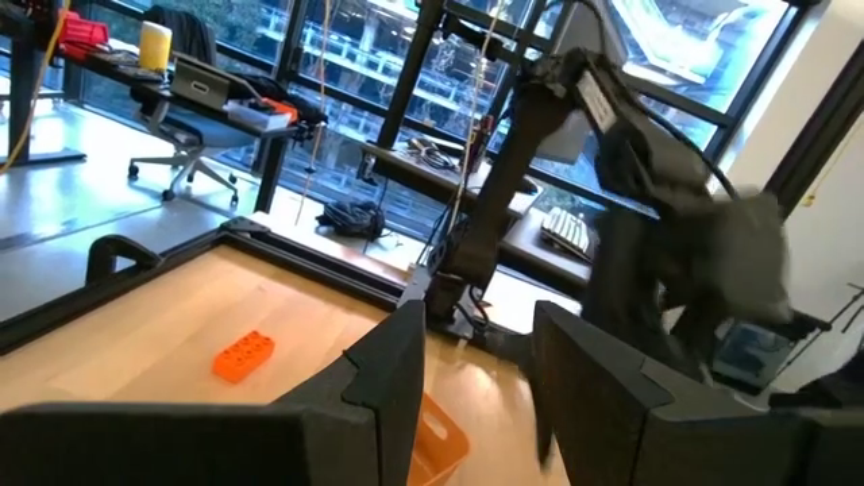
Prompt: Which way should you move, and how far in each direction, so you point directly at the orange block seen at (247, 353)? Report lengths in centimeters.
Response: Go 22.0 cm to the left and 21.9 cm down.

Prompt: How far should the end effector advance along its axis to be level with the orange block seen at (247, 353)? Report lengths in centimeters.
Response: 31.5 cm along the approach axis.

